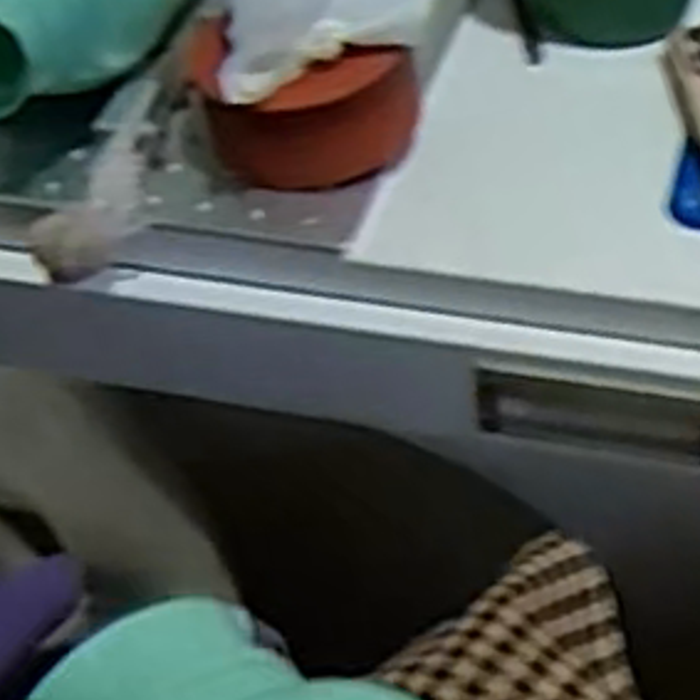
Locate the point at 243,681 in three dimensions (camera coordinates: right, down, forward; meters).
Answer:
(-0.027, 0.085, 0.399)

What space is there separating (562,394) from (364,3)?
0.188m

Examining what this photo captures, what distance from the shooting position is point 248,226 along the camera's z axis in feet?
2.169

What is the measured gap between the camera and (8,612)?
1.448 ft

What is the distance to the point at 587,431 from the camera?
2.141ft

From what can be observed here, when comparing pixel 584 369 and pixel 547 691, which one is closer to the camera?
pixel 547 691

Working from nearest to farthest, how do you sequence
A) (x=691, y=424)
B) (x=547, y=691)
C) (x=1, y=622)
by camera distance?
(x=1, y=622) → (x=547, y=691) → (x=691, y=424)

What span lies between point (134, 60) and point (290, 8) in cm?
9.0

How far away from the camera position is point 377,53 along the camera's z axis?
650 millimetres

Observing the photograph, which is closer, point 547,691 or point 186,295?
point 547,691

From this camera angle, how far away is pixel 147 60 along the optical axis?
70.5 cm

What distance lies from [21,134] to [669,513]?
0.343 m

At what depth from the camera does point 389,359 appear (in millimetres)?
658

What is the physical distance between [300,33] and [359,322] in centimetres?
12.8

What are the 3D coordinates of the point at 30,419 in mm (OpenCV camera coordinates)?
(-212, 45, 1036)

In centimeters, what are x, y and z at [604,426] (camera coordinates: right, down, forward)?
(10.9, 3.3, 64.6)

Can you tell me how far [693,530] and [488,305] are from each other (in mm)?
144

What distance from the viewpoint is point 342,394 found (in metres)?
0.682

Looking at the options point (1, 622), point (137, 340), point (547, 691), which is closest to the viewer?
point (1, 622)

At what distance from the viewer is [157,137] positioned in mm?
679

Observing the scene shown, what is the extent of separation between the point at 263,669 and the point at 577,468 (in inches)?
11.69

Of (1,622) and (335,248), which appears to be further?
(335,248)

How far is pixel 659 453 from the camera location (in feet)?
2.121
